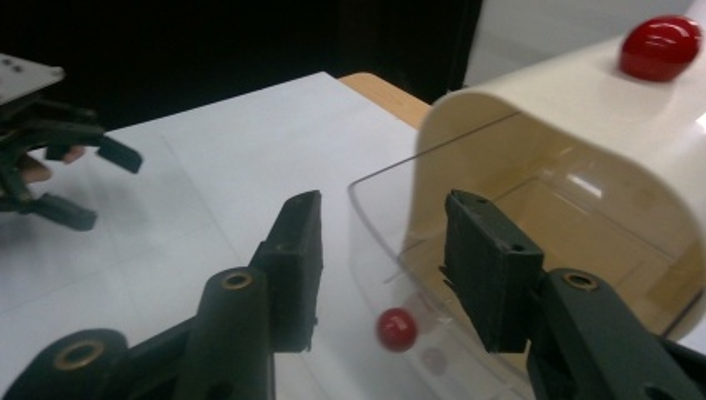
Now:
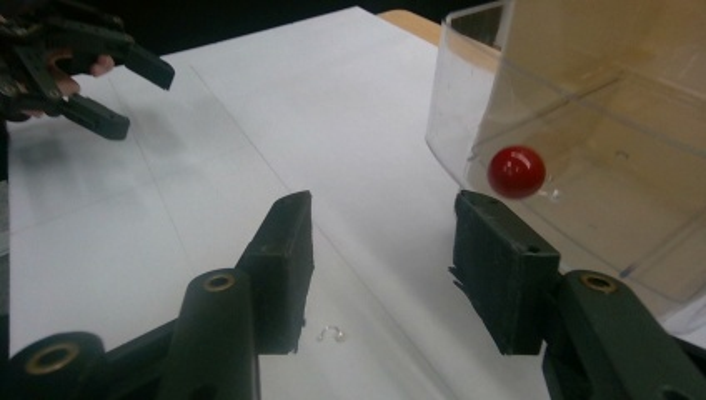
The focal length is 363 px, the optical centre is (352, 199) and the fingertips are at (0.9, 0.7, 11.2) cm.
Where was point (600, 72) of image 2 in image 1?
[512, 180]
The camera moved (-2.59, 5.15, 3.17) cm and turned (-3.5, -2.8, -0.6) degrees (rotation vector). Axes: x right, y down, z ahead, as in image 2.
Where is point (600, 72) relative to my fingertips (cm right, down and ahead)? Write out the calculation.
Same point in image 1: (512, 180)
Lens distortion: small
Without the rotation = (512, 180) rotated by (3.5, 2.8, 0.6) degrees = (535, 159)
Parallax in y = 159 - 72 = 87 px
Pixels from centre = 159 - 199 = -40 px
Depth = (focal length * move down - pixels from centre * move ahead) / parallax = (363 * 5.15 - (-40) * 3.17) / 87 = (1869.45 - (-126.8)) / 87 = 1996.25 / 87 = 22.9 cm
Right of the camera ~ 15.8 cm
Down from the camera ~ -8.1 cm
Offset = (right, down, depth) - fingertips = (15.8, -8.1, 22.9) - (0.9, 0.7, 11.2) = (14.9, -8.8, 11.7) cm
Would the fingertips close on that exact spot? no
